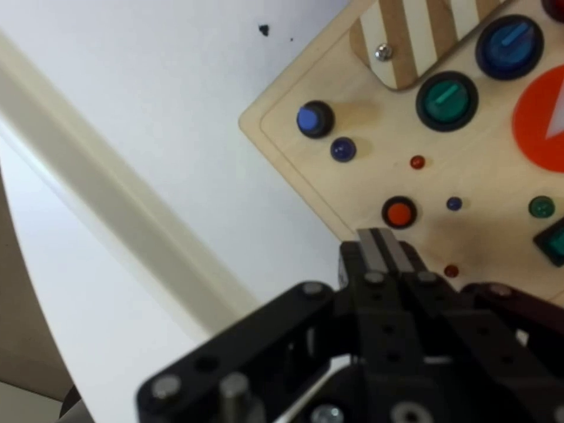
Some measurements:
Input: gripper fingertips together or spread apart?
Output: together
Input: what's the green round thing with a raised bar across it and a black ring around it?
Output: It looks like a rotary knob.
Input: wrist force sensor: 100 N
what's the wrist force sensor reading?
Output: The wrist force sensor reads 100 N.
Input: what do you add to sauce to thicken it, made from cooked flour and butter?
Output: a roux
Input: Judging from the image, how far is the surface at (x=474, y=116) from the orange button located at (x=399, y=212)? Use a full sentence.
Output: The estimated distance from the orange button located at (x=399, y=212) to the surface at (x=474, y=116) is 4.7cm.
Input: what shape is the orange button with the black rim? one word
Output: Round
